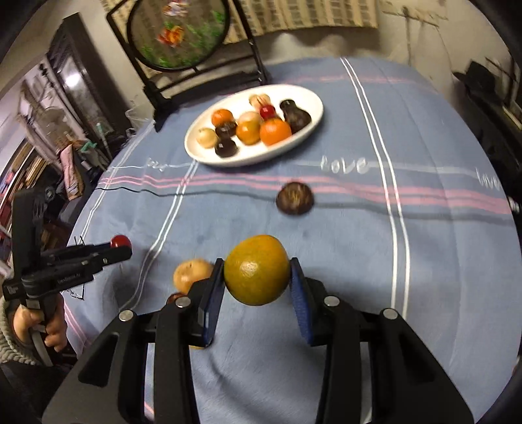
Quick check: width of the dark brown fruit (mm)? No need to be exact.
44mm.
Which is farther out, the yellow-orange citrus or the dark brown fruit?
The dark brown fruit.
